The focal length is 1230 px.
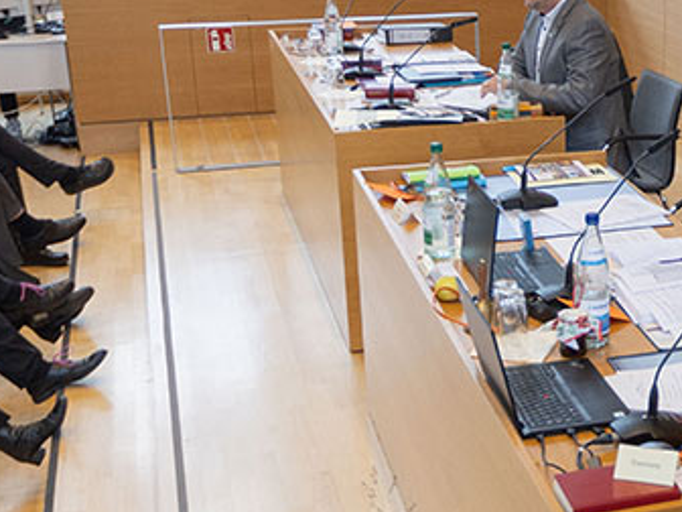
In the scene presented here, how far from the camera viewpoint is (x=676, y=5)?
6925 millimetres

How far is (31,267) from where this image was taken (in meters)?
5.82

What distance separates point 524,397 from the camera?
95.4 inches

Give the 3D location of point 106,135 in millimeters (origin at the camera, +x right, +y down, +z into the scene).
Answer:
(-1360, -730, 7906)

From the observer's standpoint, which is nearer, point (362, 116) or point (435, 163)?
point (435, 163)

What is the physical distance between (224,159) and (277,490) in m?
3.71

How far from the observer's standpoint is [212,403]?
4272mm

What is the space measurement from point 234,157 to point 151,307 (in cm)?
214

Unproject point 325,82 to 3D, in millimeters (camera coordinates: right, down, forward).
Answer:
(-47, -752, 5459)

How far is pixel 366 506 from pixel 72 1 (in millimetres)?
4968

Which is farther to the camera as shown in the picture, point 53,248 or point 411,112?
point 53,248

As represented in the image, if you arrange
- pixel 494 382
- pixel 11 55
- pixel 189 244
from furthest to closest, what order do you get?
pixel 11 55, pixel 189 244, pixel 494 382

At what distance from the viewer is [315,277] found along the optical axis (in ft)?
17.3

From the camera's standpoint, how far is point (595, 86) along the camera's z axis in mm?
4888

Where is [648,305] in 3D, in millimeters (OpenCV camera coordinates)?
(719, 118, 2812)

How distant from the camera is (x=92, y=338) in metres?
4.95

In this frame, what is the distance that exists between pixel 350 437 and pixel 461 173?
899mm

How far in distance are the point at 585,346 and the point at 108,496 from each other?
67.9 inches

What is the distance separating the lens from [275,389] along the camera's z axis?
4323mm

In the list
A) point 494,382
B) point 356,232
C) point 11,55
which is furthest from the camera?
point 11,55

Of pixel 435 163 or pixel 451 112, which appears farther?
pixel 451 112

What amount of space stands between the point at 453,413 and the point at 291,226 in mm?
3295

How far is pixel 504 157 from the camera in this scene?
4.25 m
